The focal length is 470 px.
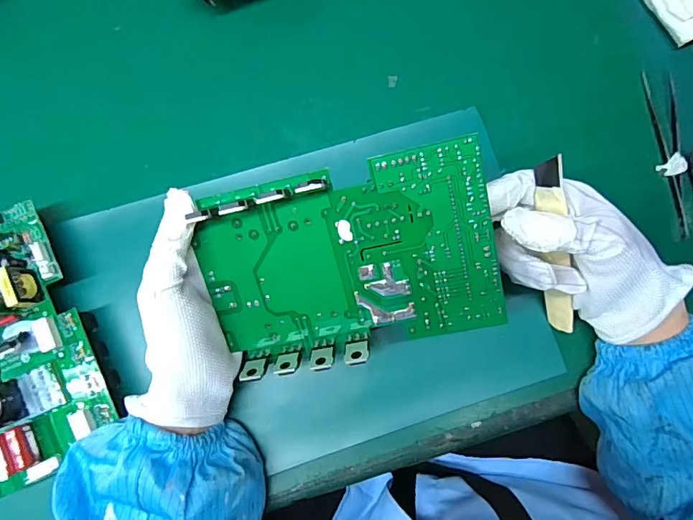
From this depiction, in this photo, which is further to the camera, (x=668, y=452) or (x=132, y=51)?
(x=132, y=51)

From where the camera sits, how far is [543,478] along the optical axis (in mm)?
424

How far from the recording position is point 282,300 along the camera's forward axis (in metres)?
0.300

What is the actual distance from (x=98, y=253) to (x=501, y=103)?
1.079 ft

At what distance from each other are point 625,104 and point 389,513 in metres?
0.377

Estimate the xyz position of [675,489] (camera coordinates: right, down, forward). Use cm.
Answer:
(22.0, 15.3, 30.9)

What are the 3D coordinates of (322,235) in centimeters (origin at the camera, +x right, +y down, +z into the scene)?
(-1.4, -1.5, 28.2)

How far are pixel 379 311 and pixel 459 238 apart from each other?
0.222 feet

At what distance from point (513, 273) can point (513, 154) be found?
117 mm

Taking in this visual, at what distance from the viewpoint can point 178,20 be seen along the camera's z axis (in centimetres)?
38.2

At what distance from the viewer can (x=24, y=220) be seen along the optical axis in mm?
328

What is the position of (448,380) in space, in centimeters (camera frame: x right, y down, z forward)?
(7.7, 9.0, 35.0)

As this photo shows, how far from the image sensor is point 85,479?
295mm

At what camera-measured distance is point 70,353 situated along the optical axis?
12.53 inches

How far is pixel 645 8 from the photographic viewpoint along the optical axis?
371 millimetres

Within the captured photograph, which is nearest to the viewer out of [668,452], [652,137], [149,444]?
[149,444]

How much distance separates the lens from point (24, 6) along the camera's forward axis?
38.6 cm

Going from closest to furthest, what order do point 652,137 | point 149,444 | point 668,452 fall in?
1. point 149,444
2. point 668,452
3. point 652,137

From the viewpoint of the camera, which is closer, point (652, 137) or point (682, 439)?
point (682, 439)

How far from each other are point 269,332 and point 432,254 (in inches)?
4.61

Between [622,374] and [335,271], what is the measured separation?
0.680 feet

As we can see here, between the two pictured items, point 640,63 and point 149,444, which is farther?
point 640,63

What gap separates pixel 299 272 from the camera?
293 mm
